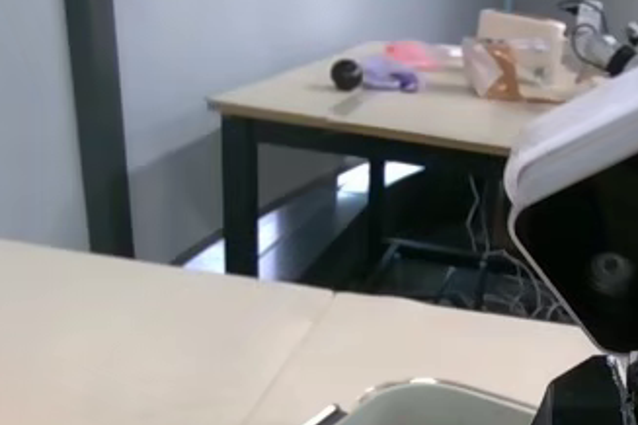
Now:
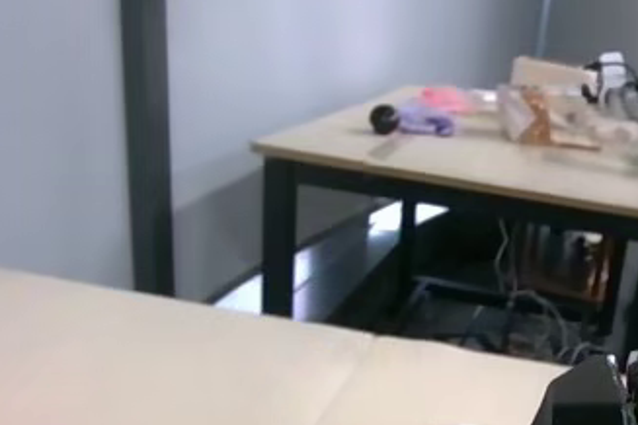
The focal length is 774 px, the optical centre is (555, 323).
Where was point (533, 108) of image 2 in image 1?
[499, 62]
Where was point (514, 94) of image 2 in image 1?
[479, 48]
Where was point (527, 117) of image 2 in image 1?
[494, 72]
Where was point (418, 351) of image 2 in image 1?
[379, 307]
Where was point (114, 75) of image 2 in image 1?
[55, 27]
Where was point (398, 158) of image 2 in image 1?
[361, 114]
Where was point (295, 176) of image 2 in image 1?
[254, 134]
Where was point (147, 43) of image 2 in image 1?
out of view
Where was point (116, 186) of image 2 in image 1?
[64, 146]
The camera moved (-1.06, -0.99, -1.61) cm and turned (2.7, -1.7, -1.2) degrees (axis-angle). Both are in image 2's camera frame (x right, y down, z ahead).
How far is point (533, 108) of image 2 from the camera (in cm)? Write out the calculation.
Match in image 1: (499, 62)
Lens distortion: small
Without the rotation = (499, 62) rotated by (-2.7, 1.7, 1.2) degrees = (528, 102)
Shift in y = 102 - 108 = -6 px, too small to triangulate
Depth: about 159.9 cm
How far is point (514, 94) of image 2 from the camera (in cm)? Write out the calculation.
Match in image 1: (479, 48)
Lens distortion: small
Without the rotation = (479, 48) rotated by (-2.7, 1.7, 1.2) degrees = (508, 88)
Shift in x = 508 - 514 = -6 px, too small to triangulate
Depth: about 162.0 cm
